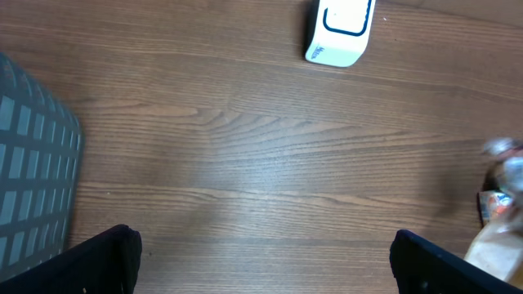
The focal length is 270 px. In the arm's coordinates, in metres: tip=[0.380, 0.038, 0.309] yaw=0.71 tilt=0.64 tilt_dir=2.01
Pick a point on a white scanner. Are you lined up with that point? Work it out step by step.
White scanner: at (340, 17)
Where the gripper would land, going straight down: (220, 202)
Error right in the picture ≈ 0.169 m
Error up in the picture ≈ 0.282 m
Picture right, in the arm's axes = (cos(yaw), sin(yaw)) = (cos(0.71), sin(0.71)) = (0.758, 0.652)
Picture up, in the arm's axes = (-sin(yaw), cos(yaw)) = (-0.652, 0.758)
Move = error right × picture right + error up × picture up = 0.169 × (0.758, 0.652) + 0.282 × (-0.652, 0.758) = (-0.056, 0.324) m
Goal = tip + move = (0.380, 0.038) + (-0.056, 0.324) = (0.324, 0.362) m
Length of the move = √((-0.056)² + 0.324²) = 0.329 m
Lined up (within 0.02 m)? 0.329 ≥ 0.02, so no
